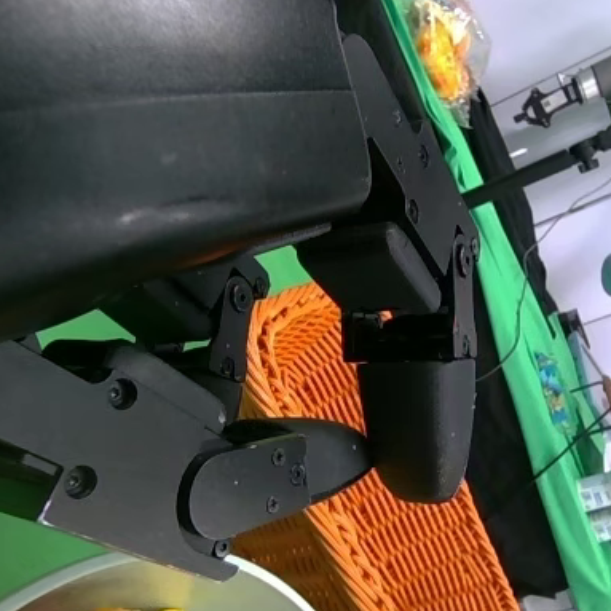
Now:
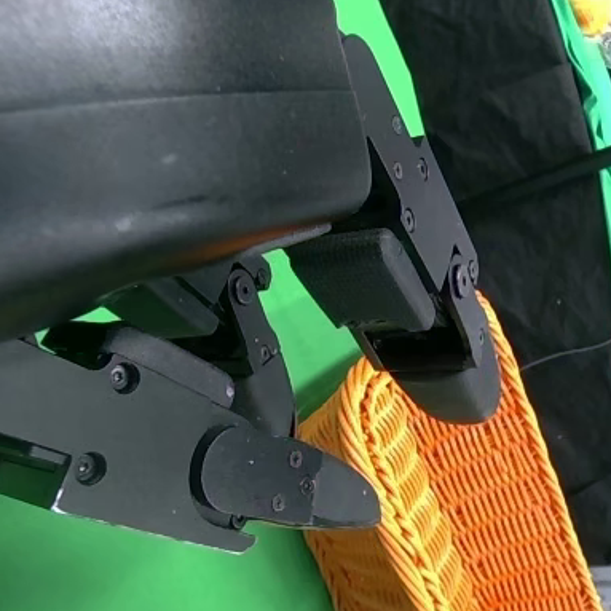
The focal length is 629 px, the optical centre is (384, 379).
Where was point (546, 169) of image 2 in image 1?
hidden
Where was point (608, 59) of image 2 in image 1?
[462, 119]
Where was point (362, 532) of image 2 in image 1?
hidden
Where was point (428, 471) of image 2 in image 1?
hidden
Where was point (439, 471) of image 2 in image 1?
hidden
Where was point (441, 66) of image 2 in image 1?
hidden
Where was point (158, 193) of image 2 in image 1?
on the gripper
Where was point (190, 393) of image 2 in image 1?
on the gripper
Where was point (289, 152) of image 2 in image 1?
on the gripper
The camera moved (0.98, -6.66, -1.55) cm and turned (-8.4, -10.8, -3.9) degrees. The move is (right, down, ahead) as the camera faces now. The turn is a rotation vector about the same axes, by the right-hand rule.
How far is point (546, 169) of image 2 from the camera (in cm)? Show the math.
Same point in image 1: hidden, so can't triangulate
Depth ~ 78.0 cm
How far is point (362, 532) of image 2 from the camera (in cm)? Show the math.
Same point in image 1: hidden, so can't triangulate
Depth ~ 29.3 cm
